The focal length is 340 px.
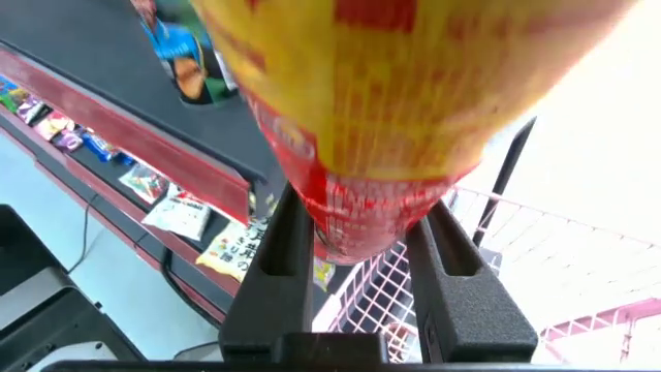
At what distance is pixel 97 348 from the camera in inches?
15.56

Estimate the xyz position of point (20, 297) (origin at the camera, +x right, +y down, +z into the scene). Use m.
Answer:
(-0.387, 0.140, 0.421)

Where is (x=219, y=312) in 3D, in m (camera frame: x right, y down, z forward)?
(-0.343, 0.400, 1.059)

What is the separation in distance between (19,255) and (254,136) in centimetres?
43.1

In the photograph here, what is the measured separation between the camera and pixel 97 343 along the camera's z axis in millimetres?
399

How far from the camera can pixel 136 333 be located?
109.6 cm

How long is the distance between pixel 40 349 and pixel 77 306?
5.6cm

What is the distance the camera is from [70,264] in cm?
124.5

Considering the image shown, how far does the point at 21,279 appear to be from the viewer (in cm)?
43.7

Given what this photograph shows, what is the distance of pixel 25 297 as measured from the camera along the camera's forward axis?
422mm

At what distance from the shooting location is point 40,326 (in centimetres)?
41.0

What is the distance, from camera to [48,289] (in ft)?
1.427

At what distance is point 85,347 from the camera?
15.49 inches

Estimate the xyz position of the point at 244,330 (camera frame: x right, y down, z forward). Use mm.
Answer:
(-18, 31, 72)
